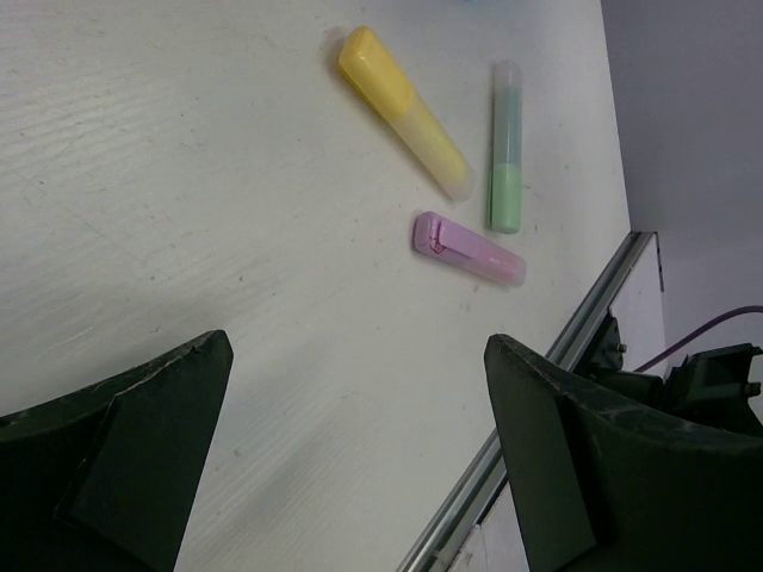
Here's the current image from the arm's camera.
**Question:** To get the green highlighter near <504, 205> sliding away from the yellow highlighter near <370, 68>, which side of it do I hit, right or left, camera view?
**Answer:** left

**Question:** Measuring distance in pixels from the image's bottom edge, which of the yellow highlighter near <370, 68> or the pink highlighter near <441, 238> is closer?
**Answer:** the pink highlighter

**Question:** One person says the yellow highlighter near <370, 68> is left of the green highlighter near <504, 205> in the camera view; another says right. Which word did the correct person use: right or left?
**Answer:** left

